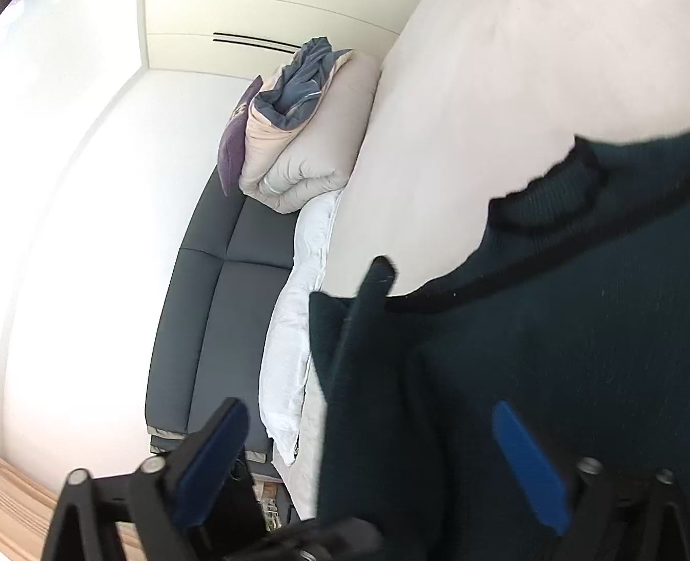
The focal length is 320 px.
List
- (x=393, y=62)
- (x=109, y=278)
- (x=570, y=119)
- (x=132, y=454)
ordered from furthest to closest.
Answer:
(x=109, y=278) > (x=132, y=454) > (x=393, y=62) > (x=570, y=119)

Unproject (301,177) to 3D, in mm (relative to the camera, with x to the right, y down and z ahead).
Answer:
(-169, -393, 1149)

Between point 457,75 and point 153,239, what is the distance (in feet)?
5.67

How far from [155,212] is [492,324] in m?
1.93

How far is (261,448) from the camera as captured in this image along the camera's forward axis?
1154 mm

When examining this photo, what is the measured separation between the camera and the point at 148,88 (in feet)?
5.92

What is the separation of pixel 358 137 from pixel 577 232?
1.07 metres

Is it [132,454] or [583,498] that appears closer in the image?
[583,498]

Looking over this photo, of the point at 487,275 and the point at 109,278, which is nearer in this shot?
the point at 487,275

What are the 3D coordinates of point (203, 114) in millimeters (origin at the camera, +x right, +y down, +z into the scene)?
(-1042, -1219, 1888)

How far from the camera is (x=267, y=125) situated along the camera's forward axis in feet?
3.24

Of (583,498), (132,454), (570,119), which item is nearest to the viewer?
(583,498)

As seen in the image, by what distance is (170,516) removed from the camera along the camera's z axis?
0.05 m

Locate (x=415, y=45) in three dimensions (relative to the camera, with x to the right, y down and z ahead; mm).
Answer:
(186, -693, 710)

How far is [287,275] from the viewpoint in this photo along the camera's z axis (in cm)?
150.1

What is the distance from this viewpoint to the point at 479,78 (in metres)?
0.33

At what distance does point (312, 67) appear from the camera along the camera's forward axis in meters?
1.03

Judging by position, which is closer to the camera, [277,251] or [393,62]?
[393,62]

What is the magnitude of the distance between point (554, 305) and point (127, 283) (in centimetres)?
187.5

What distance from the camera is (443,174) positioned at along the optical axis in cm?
37.8

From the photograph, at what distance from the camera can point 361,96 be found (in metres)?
1.09

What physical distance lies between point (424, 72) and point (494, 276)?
573mm

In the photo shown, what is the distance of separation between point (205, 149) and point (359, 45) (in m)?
1.28
